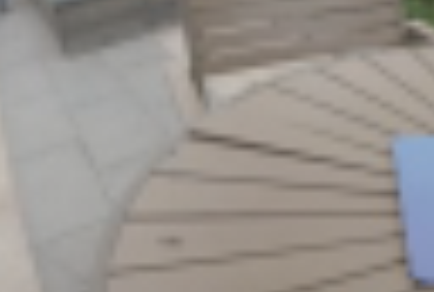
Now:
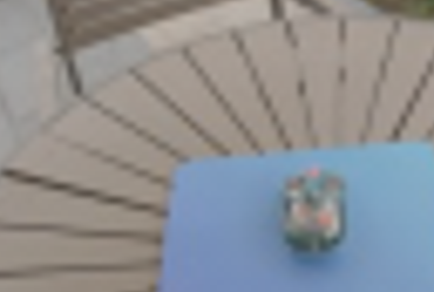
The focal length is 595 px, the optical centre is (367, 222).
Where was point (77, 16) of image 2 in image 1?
[212, 44]
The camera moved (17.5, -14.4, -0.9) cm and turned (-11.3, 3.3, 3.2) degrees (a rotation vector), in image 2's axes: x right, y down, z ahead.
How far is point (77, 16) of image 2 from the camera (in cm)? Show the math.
In image 1: (212, 44)
Lens distortion: too large to triangulate
Estimated depth ≈ 102.5 cm
